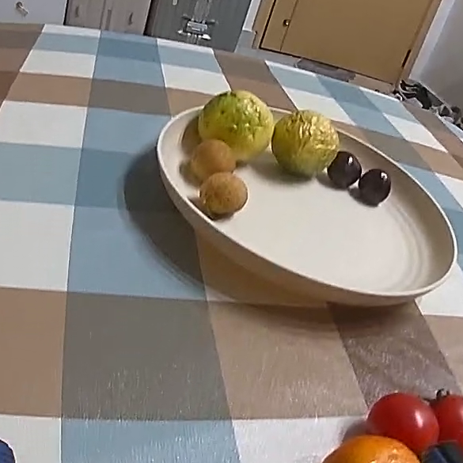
The width of the green bumpy fruit at [236, 116] is 5 centimetres.
The z-distance from the camera to the cream plate at [306, 234] is 32 centimetres.
